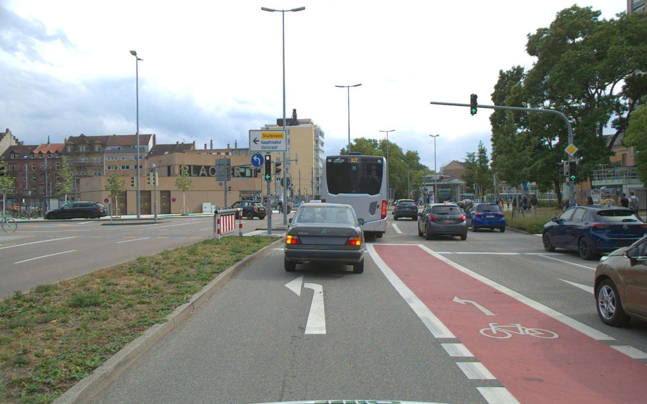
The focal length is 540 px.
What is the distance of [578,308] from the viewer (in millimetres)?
8062

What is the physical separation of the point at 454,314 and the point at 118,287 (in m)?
5.14

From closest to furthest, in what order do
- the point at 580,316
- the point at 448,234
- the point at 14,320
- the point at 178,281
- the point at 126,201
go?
the point at 14,320, the point at 580,316, the point at 178,281, the point at 448,234, the point at 126,201

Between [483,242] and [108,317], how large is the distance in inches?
662

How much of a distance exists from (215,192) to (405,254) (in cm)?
6037

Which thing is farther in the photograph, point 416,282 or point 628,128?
point 628,128

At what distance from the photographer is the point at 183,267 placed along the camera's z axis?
1081cm

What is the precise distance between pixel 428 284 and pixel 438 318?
2996 mm

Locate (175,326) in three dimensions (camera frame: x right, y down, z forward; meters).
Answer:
(-1.82, 1.44, 6.47)

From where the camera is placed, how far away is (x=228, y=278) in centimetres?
1016

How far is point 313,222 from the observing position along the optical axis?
12238 millimetres

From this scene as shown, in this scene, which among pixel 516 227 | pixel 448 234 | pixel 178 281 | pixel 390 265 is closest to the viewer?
pixel 178 281

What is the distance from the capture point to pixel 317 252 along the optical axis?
1042 centimetres

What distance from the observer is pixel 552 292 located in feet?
30.6

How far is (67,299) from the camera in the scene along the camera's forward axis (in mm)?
7456

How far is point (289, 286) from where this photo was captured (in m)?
9.64

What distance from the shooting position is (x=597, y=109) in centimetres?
5041

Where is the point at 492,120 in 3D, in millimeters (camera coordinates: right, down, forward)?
(19428, -8805, 64423)

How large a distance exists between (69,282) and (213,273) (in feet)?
8.61

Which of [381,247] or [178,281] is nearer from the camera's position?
[178,281]

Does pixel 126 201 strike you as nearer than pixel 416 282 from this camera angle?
No

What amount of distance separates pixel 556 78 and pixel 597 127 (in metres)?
5.80

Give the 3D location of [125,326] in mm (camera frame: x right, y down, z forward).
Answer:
(-2299, 1370, 6139)
